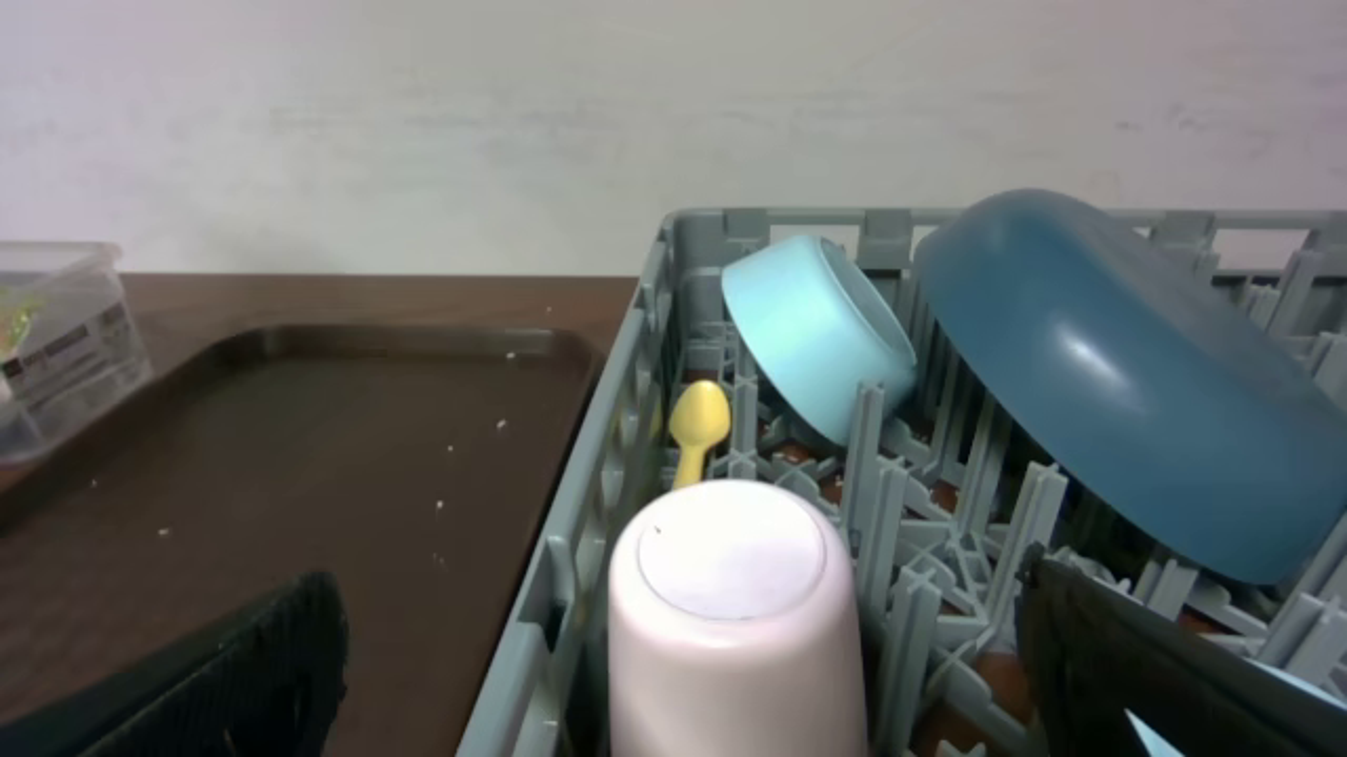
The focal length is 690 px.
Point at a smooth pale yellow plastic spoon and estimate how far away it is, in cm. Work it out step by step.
Location: (699, 421)
Endpoints: (672, 434), (727, 434)
Size in pixels = 727 - 672 = 55 px
Actual size ≈ 2.9 cm
Distance from the camera = focal length · actual size / size in pixels = 690 · 2.9 / 55 = 36.4 cm
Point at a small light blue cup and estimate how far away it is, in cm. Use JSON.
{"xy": [821, 329], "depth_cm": 31.3}
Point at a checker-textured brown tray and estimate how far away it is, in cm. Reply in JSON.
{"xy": [344, 451], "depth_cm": 40.8}
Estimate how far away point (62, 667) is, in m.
0.284
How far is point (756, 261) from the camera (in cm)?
34.9
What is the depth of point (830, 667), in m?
0.147
